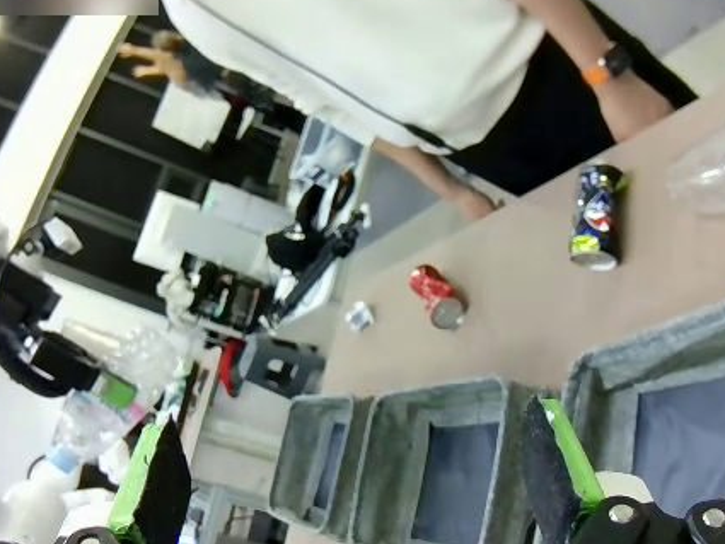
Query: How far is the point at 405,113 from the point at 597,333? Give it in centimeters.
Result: 40.6 cm
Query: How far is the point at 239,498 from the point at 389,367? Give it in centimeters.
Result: 164.8 cm
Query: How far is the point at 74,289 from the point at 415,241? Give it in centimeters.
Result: 393.8 cm
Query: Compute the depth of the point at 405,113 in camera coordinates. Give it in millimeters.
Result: 848 mm
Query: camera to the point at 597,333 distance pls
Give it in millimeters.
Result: 628 mm
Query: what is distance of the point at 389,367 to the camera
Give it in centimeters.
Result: 104.1 cm
